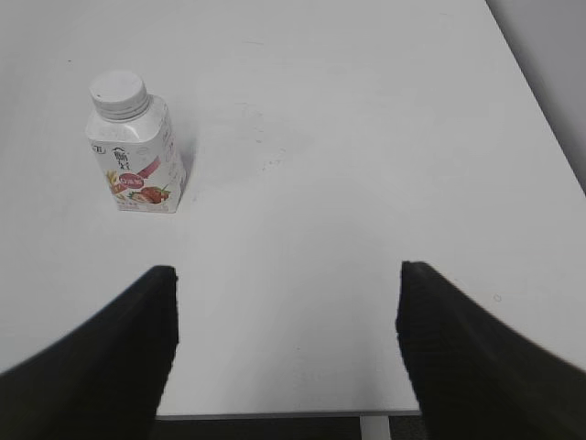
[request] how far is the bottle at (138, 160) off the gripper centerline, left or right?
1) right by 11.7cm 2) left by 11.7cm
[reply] 2
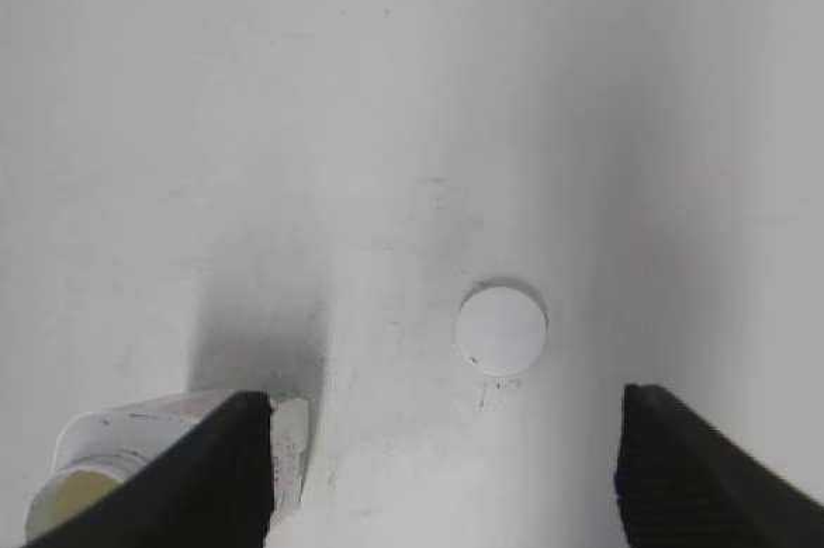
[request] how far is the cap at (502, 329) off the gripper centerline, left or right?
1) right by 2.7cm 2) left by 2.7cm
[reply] 1
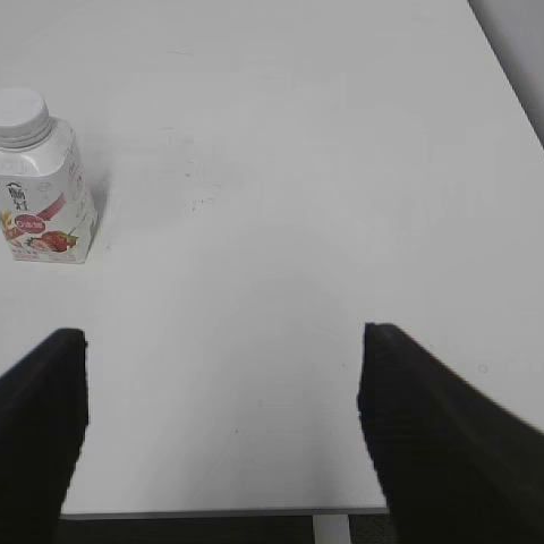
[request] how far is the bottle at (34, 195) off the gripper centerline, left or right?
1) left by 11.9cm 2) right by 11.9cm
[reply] 1
